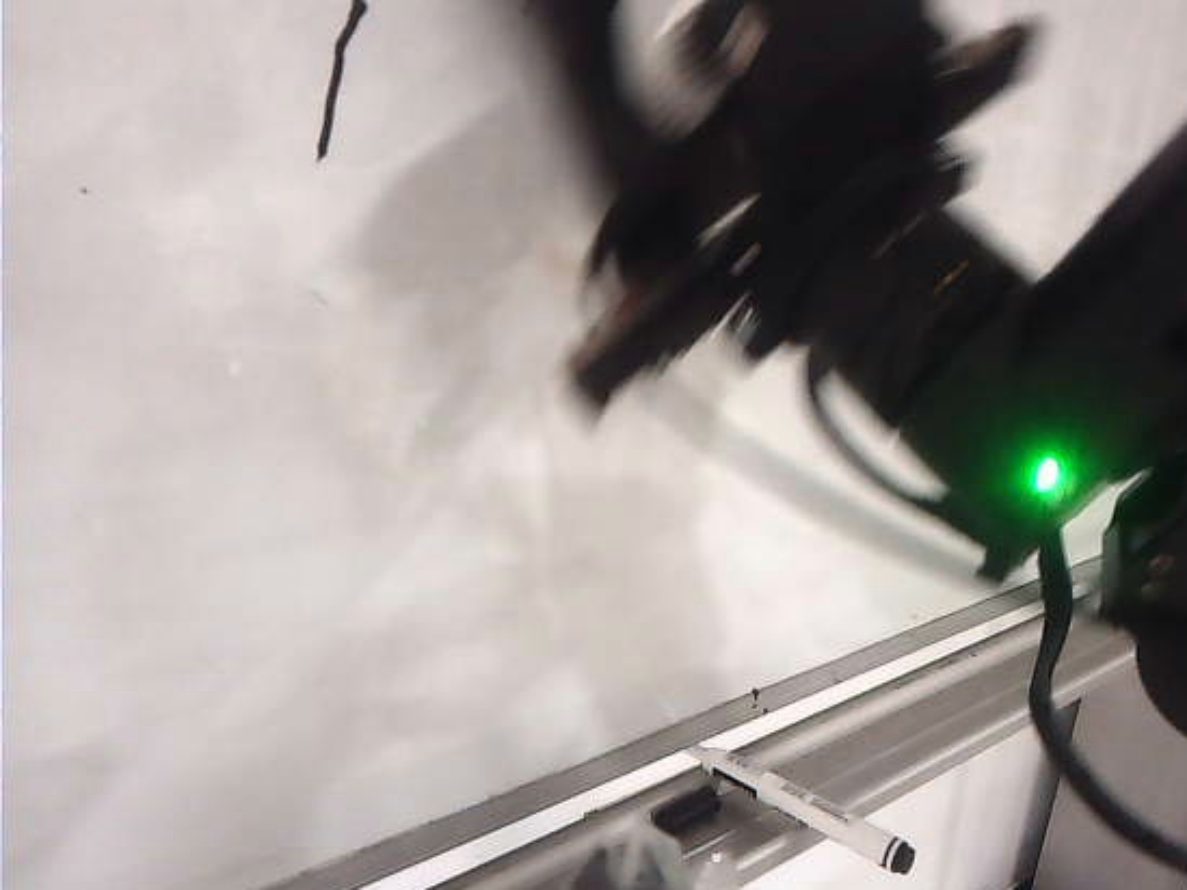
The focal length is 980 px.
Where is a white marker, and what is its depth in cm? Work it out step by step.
Pixel: (803, 800)
Endpoints: (699, 748), (912, 864)
Span in pixels = √((912 − 699)² + (864 − 748)²) = 243 px
True span ≈ 11.9 cm
Depth = focal length × true span ÷ span in pixels = 980 × 11.9 ÷ 243 = 48.0 cm
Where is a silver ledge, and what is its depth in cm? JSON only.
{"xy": [539, 800], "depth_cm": 45.6}
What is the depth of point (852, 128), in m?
0.24
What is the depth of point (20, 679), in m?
0.30
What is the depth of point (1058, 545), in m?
0.26
